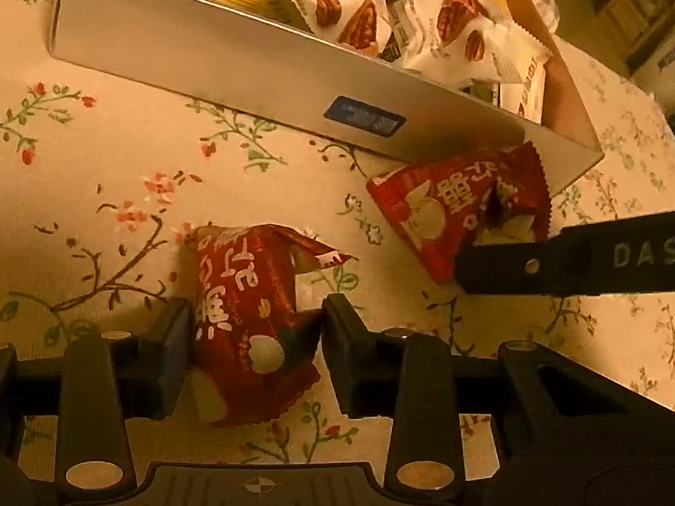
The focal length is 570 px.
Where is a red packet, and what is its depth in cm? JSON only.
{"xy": [253, 346], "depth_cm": 12.8}
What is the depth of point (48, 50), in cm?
19.6
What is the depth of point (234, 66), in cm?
19.9
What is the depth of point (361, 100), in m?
0.209
